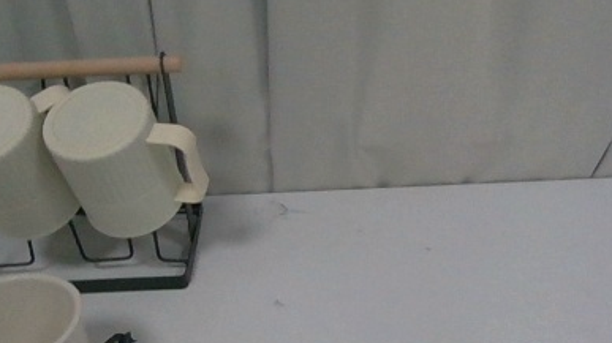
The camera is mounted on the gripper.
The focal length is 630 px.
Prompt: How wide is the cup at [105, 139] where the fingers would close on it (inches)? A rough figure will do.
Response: 3

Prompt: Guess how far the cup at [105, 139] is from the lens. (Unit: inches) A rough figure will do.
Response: 17

